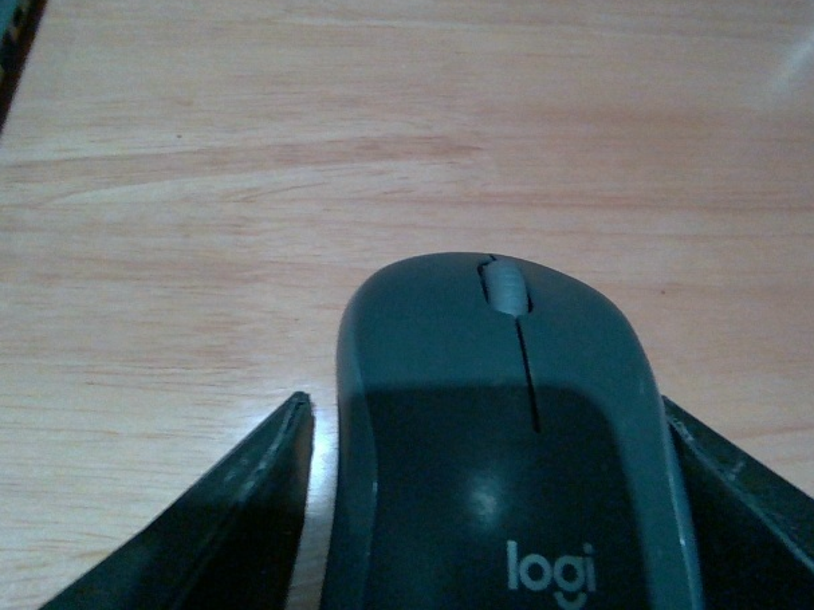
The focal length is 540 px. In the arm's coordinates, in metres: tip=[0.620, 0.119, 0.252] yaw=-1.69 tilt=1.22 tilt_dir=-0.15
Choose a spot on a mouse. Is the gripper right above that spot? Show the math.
Mouse: pixel (503, 436)
Spot straight below the gripper: (471, 414)
Error right in the image ≈ 0.001 m
Error up in the image ≈ -0.012 m
Image right, in the arm's axes = (cos(yaw), sin(yaw)) = (cos(-1.69), sin(-1.69)) = (-0.119, -0.993)
Image up, in the arm's axes = (-sin(yaw), cos(yaw)) = (0.993, -0.119)
Move = error right · image right + error up · image up = 0.001 · (-0.119, -0.993) + (-0.012) · (0.993, -0.119) = (-0.012, 0.000) m
Target = tip + move = (0.620, 0.119) + (-0.012, 0.000) = (0.608, 0.119) m
Length of the move = √((-0.012)² + 0.000²) = 0.012 m
Lined up (within 0.02 m)? 0.012 < 0.02, so yes
